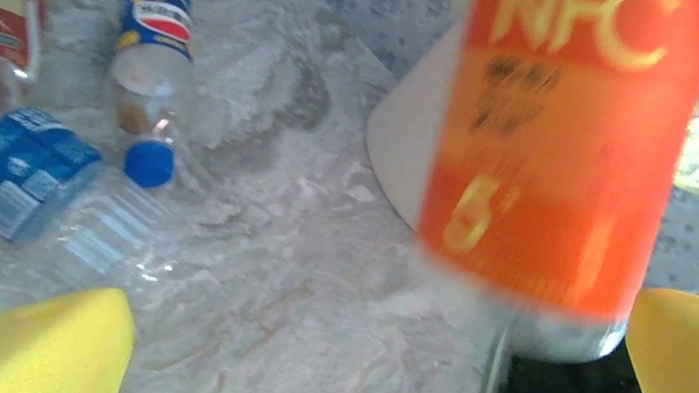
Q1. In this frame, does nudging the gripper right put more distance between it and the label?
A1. Yes

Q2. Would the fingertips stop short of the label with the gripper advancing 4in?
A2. Yes

